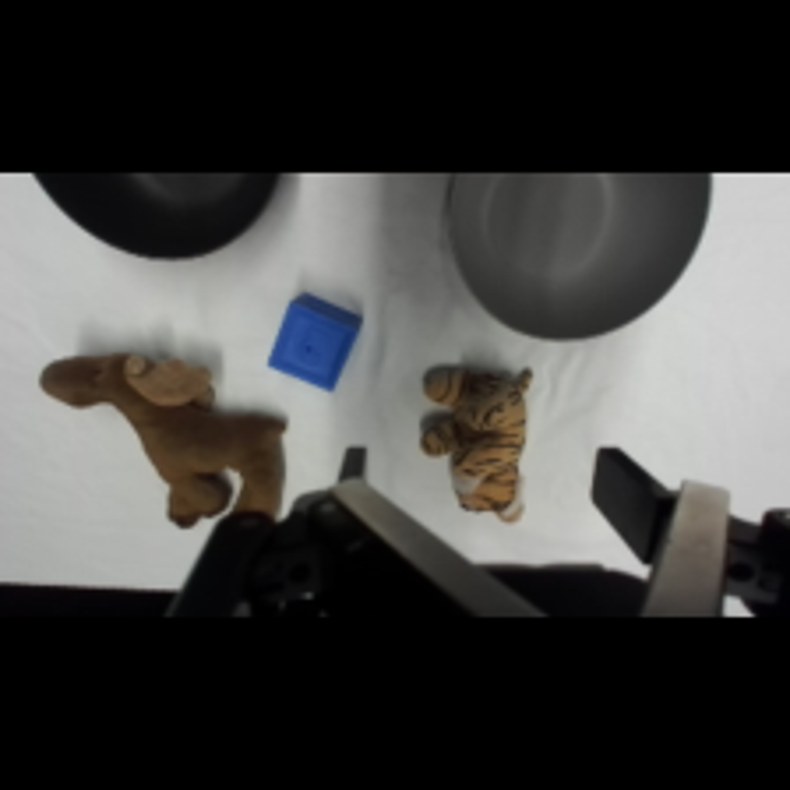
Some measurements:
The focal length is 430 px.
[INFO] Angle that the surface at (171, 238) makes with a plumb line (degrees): 24
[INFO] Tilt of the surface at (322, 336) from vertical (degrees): 89
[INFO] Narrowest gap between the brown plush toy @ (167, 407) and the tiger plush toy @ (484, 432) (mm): 127
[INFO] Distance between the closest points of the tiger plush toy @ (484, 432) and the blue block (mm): 75
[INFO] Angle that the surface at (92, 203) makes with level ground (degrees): 67
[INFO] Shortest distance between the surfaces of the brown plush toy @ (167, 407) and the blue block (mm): 50
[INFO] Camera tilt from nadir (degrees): 19
